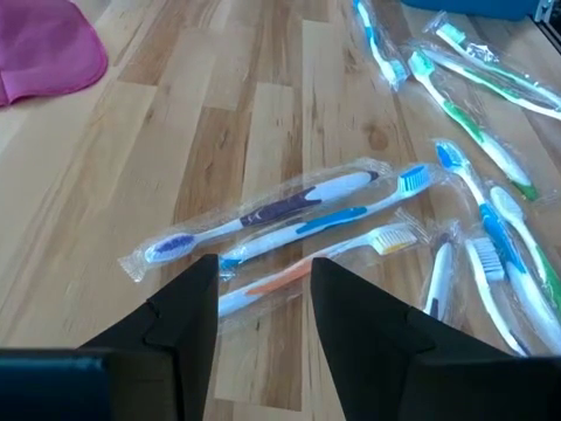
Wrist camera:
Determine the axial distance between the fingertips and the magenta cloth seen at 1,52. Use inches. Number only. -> 10.7
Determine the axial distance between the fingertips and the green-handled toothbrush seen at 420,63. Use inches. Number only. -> 12.4
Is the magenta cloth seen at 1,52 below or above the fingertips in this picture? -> above
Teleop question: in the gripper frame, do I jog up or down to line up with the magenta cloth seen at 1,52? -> up
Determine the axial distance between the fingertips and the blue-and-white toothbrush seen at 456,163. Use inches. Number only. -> 7.7
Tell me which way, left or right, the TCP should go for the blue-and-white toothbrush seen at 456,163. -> right
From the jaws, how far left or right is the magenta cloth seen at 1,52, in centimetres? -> left: 21.9
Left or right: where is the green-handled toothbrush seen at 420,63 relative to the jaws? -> right
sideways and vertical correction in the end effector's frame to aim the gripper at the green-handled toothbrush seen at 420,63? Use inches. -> right: 7.1, then up: 2.7
